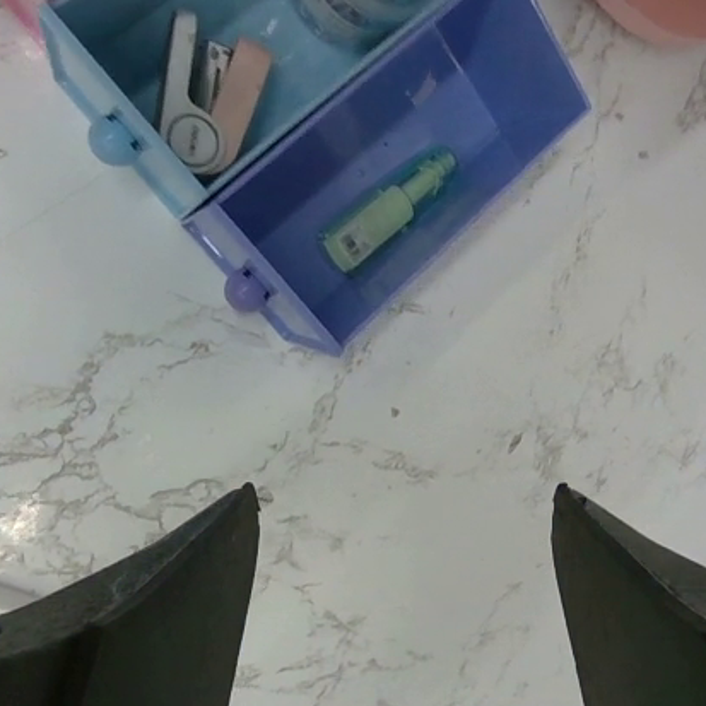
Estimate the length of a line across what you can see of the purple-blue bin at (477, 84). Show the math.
Actual span ≈ 18.0 cm
Edge pixels: (237, 307), (555, 37)
Span in the image = √((555 − 237)² + (307 − 37)²) = 417 px
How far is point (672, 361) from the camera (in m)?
0.442
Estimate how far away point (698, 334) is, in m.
0.448
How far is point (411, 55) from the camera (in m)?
0.332
